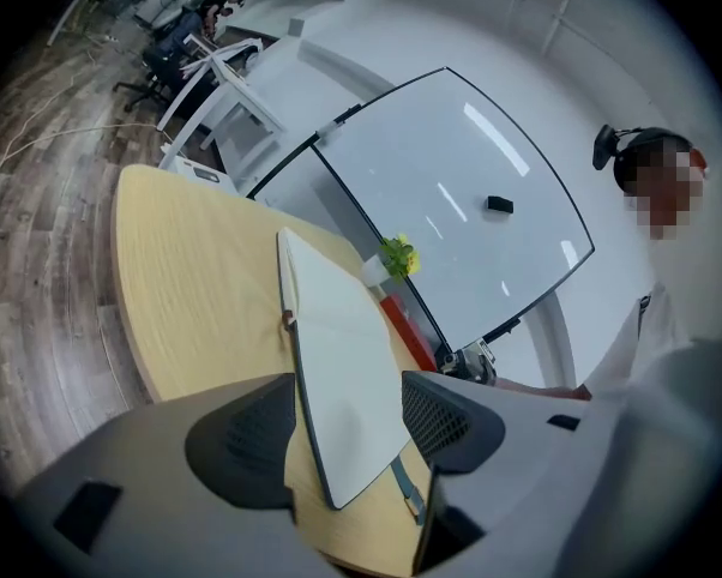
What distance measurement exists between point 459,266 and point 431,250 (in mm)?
133

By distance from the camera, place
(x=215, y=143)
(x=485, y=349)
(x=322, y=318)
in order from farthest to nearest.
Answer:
(x=215, y=143) > (x=485, y=349) > (x=322, y=318)

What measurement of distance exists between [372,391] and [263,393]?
0.154m

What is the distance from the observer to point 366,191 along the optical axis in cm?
71.8

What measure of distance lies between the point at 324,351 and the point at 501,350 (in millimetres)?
1202

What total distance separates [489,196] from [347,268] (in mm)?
651

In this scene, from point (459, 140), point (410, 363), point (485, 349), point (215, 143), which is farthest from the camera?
point (215, 143)

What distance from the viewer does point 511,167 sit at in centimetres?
56.0

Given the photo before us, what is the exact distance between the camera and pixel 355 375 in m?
0.178

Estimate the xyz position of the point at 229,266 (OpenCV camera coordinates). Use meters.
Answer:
(-0.106, -0.018, 0.126)

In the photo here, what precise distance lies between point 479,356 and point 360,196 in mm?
715

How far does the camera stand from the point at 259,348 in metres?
0.112

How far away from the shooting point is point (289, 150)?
43.99 inches

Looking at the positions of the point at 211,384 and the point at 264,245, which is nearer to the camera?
the point at 211,384

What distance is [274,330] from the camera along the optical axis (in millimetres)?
132

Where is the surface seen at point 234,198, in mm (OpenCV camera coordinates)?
(-155, -111, 180)

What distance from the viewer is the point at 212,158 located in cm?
126.8

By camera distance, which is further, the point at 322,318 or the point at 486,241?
the point at 486,241

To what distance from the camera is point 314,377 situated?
0.131 m

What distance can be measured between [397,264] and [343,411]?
0.346 meters

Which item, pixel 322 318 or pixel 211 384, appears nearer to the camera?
pixel 211 384

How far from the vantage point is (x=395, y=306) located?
47.7 cm

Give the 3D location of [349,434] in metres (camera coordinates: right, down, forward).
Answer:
(-0.009, 0.118, 0.124)
